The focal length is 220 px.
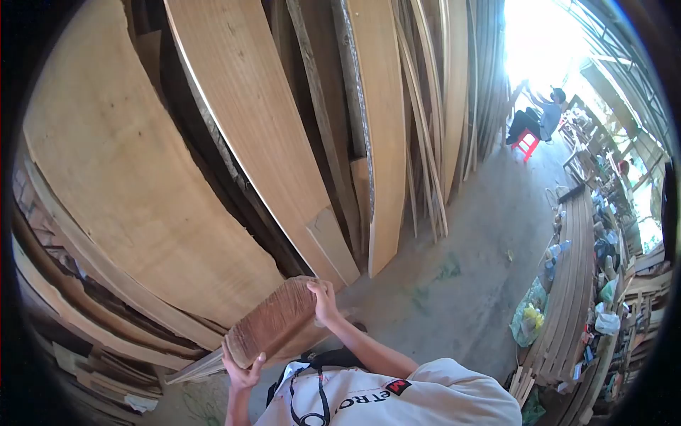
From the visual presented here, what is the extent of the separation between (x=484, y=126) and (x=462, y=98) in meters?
1.158

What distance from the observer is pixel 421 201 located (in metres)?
1.779

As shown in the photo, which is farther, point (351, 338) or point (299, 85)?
point (299, 85)

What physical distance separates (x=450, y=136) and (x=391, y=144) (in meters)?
0.638

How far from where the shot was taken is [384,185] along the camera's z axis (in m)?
1.014

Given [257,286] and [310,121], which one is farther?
[257,286]

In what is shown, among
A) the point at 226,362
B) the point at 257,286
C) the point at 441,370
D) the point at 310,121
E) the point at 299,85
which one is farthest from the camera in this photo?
the point at 257,286

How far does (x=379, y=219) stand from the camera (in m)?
1.120

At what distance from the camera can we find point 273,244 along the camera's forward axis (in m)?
1.061

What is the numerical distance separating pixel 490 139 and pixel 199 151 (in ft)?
9.523

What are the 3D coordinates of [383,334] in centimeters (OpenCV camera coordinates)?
(25.7, 87.0, 134.7)

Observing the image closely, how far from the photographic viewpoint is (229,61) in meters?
0.394

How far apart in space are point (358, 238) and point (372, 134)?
772 mm

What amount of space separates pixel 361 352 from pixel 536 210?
8.581ft

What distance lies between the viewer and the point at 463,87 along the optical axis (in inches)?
43.56

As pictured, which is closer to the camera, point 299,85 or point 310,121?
point 299,85

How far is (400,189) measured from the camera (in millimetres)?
1143

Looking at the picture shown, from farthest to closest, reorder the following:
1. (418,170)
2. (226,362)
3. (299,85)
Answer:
(418,170)
(299,85)
(226,362)

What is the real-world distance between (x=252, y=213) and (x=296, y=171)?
0.322m

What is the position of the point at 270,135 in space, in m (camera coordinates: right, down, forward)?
(-0.226, -0.223, 0.593)

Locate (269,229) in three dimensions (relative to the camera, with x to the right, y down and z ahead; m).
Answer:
(-0.361, 0.084, 0.980)

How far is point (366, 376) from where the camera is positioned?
0.291 m

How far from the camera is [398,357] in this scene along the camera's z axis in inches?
14.54
